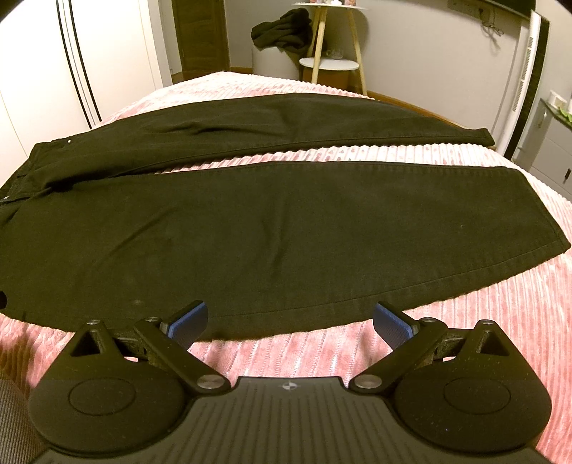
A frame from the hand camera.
Of the surface at (473,284) and the surface at (274,131), the one nearer the lens is the surface at (473,284).
The estimated depth of the surface at (257,77) from the camera is 531 millimetres.
The distance from the surface at (473,284) to the surface at (501,283) is 48 millimetres.
The depth at the surface at (501,283) is 191 millimetres.
From where the picture was taken, the surface at (438,102) is about 1349 millimetres away.
From the viewpoint of this photo, the surface at (359,29) is 1306 millimetres away.
